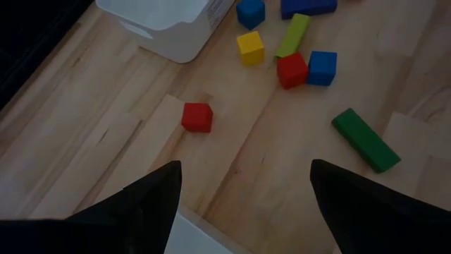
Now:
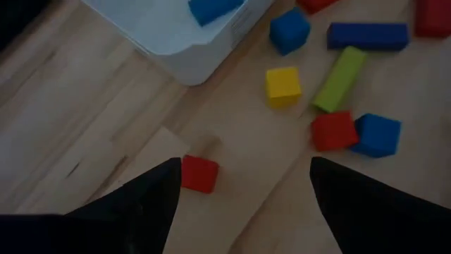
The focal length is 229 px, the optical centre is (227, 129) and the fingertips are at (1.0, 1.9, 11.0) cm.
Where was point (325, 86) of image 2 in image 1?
[282, 42]
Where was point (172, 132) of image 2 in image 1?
[174, 96]
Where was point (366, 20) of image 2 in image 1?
out of view
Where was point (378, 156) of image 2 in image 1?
[328, 83]
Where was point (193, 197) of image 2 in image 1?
[196, 139]
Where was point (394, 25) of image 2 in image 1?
out of view
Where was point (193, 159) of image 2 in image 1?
[191, 105]
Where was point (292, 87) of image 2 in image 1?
[257, 43]
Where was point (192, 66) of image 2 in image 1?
[183, 42]
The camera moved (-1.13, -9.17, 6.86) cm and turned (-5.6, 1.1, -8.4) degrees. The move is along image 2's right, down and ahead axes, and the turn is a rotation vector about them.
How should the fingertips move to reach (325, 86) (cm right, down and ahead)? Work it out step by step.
In image 1: (282, 42)
Lens distortion: small
Corrected for the turn = (282, 42) rotated by (5.6, -1.1, 8.4) degrees = (294, 25)
Shift in y = 25 - 86 = -61 px
Pixels from centre = 25 - 129 = -104 px
Depth = (focal length * move down - pixels from centre * move ahead) / shift = (229 * (-9.17) - (-104) * 6.86) / (-61) = (-2099.93 - (-713.44)) / (-61) = -1386.49 / (-61) = 22.7 cm
Right of the camera = (x - centre x) * depth / focal length = (325 - 227) * 22.7 / 229 = 9.7 cm
Down from the camera = (y - centre y) * depth / focal length = (86 - 129) * 22.7 / 229 = -4.3 cm
From the fingertips = (right, down, depth) - fingertips = (9.7, -4.3, 22.7) - (1.0, 1.9, 11.0) = (8.7, -6.2, 11.7) cm
Between the fingers? no
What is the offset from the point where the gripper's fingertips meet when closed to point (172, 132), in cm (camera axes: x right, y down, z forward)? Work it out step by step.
In image 1: (174, 96)
Lens distortion: small
Corrected for the turn = (174, 96) rotated by (5.6, -1.1, 8.4) degrees = (175, 65)
Shift in y = 65 - 132 = -67 px
Pixels from centre = 65 - 129 = -64 px
Depth = (focal length * move down - pixels from centre * move ahead) / shift = (229 * (-9.17) - (-64) * 6.86) / (-67) = (-2099.93 - (-439.04)) / (-67) = -1660.89 / (-67) = 24.8 cm
Right of the camera = (x - centre x) * depth / focal length = (172 - 227) * 24.8 / 229 = -6.0 cm
Down from the camera = (y - centre y) * depth / focal length = (132 - 129) * 24.8 / 229 = 0.3 cm
From the fingertips = (right, down, depth) - fingertips = (-6.0, 0.3, 24.8) - (1.0, 1.9, 11.0) = (-7.0, -1.6, 13.8) cm
Between the fingers? no
